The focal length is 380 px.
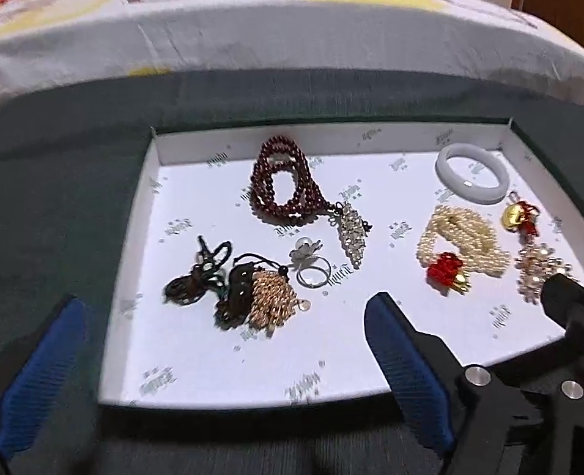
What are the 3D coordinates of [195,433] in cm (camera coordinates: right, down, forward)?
(-4.1, 9.3, 15.7)

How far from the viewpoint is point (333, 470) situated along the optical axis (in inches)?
5.88

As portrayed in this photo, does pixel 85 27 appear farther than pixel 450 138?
Yes

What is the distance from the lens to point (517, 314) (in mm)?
207

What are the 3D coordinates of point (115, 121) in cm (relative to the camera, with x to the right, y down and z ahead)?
(-18.3, -12.1, 35.2)

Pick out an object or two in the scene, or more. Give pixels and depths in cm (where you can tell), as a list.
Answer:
- silver ring (312, 274)
- gold pearl brooch (539, 271): 21.4 cm
- dark red bead string (279, 185)
- white bangle (471, 173)
- red flower (443, 270): 22.0 cm
- shallow white-lined tray (202, 378): 17.5 cm

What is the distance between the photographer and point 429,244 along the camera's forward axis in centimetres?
24.3

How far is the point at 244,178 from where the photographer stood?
0.917 feet

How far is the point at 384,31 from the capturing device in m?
0.45

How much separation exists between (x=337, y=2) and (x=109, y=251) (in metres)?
0.43

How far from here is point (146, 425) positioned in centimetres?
15.5

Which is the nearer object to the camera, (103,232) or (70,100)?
(103,232)

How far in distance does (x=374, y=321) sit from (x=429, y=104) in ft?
1.22

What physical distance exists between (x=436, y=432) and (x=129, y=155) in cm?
31.0

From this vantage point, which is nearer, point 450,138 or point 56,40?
point 450,138

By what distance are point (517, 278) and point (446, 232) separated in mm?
63

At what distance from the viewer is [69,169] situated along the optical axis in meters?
0.28

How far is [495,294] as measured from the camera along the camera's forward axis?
217 millimetres
